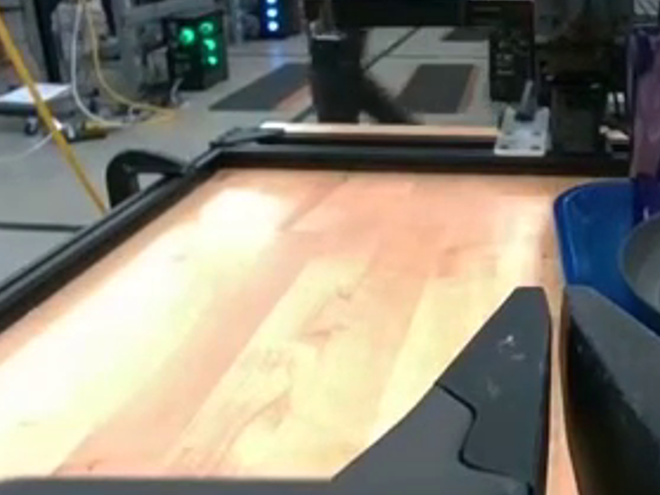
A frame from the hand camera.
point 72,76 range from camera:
4654 mm
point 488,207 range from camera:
656 mm
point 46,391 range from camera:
463 mm
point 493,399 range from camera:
71 mm
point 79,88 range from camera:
4776 mm
